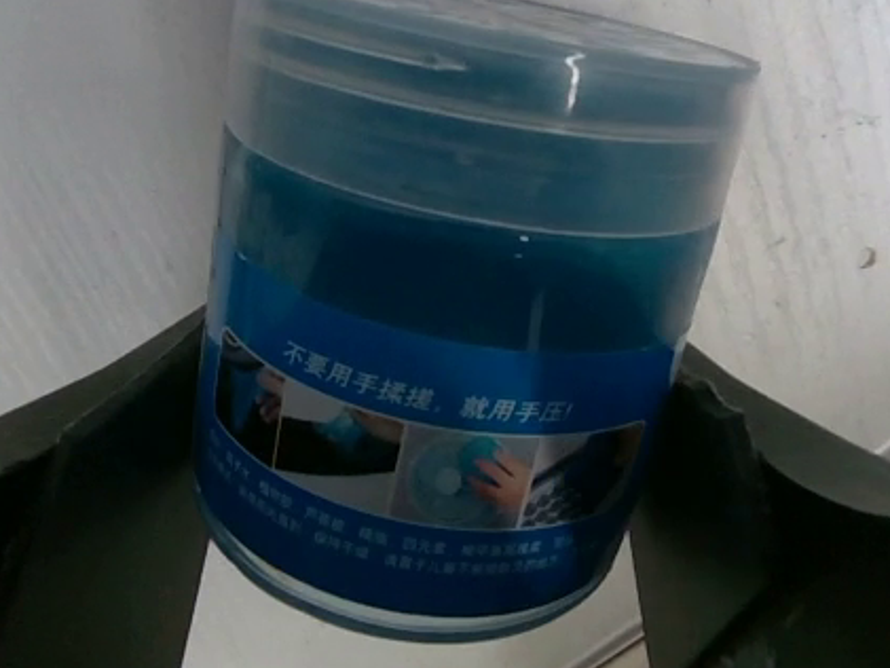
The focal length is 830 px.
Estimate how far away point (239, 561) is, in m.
0.097
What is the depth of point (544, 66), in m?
0.077
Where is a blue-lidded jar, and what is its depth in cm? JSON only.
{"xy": [474, 195], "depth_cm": 8.0}
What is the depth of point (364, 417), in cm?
8.6
